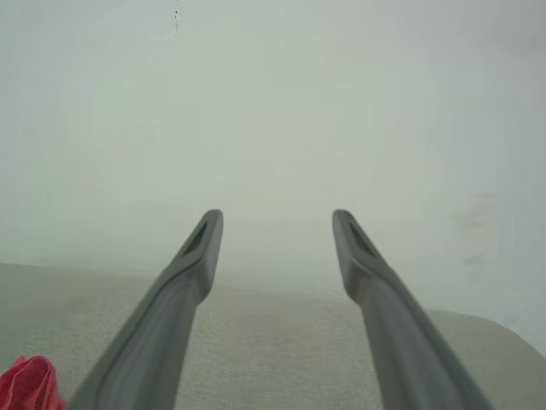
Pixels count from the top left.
What depth would a depth sensor at the camera report for the surface at column 346, row 69 in meters?

~0.547 m

distance the surface at column 298, row 122 and the surface at column 476, row 256
(Unit: meters)

~0.478 m

Estimate how far from the lens the surface at column 476, row 256 is. (Unit: meters)

~0.584 m

What's the camera depth reading for the surface at column 11, row 283 in meters?

~0.502 m

